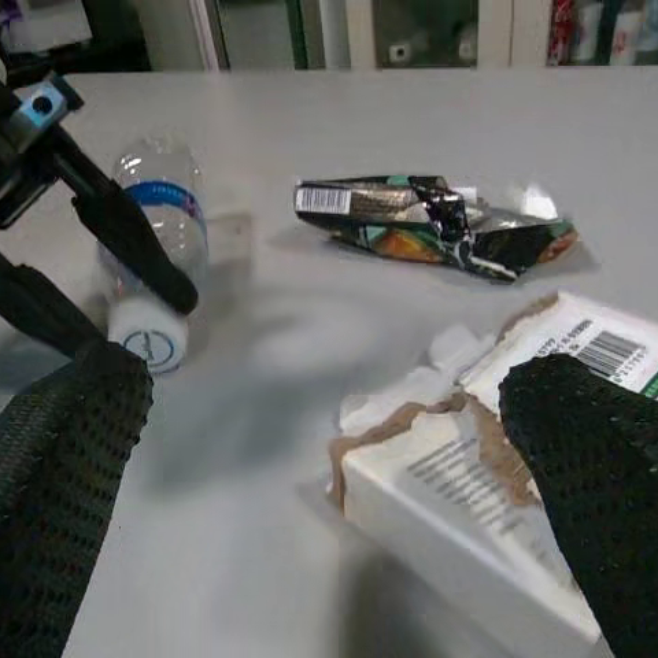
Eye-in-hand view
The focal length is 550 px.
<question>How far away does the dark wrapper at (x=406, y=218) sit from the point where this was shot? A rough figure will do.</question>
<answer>Roughly 26 cm</answer>
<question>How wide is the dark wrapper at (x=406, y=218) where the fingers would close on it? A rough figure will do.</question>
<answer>Roughly 4 cm</answer>
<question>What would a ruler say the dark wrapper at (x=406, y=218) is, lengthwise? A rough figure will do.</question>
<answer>Roughly 14 cm</answer>
